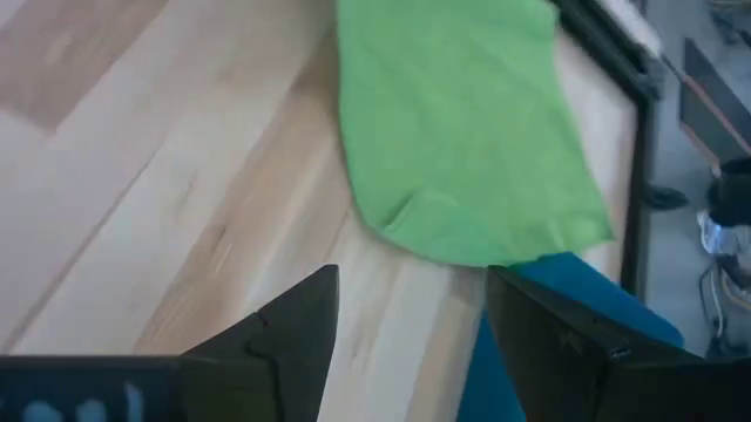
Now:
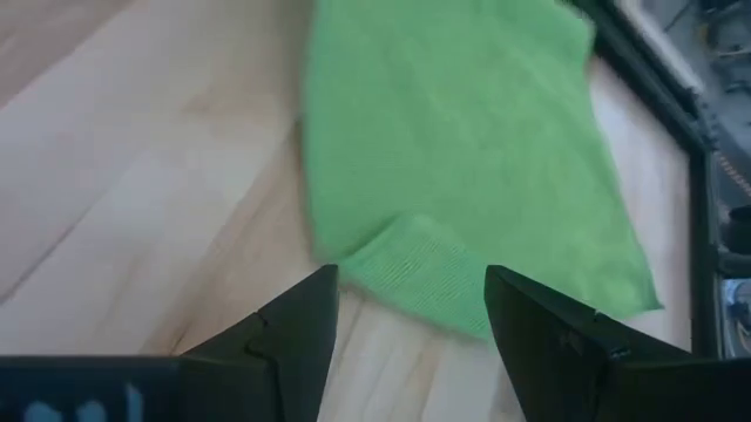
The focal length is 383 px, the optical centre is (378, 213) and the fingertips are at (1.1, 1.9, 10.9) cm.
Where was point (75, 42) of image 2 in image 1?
[127, 44]
